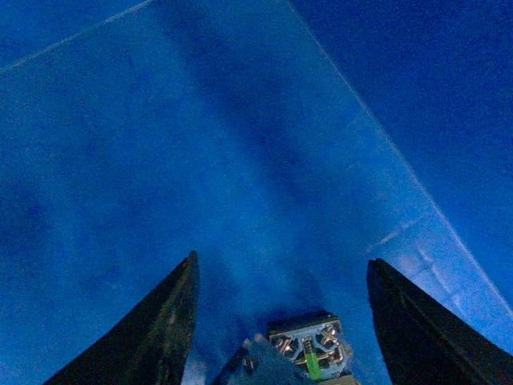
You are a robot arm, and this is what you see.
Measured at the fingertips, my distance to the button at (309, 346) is 6.7 cm.
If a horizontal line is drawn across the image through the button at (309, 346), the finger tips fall above it.
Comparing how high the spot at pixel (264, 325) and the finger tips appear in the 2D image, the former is lower.
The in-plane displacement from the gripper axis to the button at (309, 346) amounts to 1.7 cm right and 6.3 cm down.
